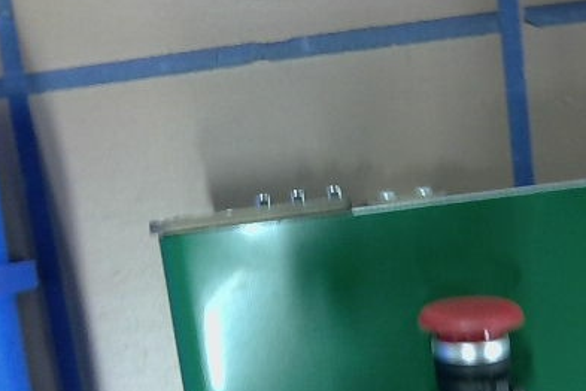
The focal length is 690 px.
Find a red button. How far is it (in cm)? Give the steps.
Position in the image: (457, 318)
Edges: (419, 318), (524, 318)
Size in the image = 524 - 419 = 105 px
Physical size ≈ 4.1 cm
Distance = focal length × physical size / size in the image = 690 × 4.1 / 105 = 26.9 cm
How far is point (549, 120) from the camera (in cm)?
33.8
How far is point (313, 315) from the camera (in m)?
0.280
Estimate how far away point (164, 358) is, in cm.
35.4
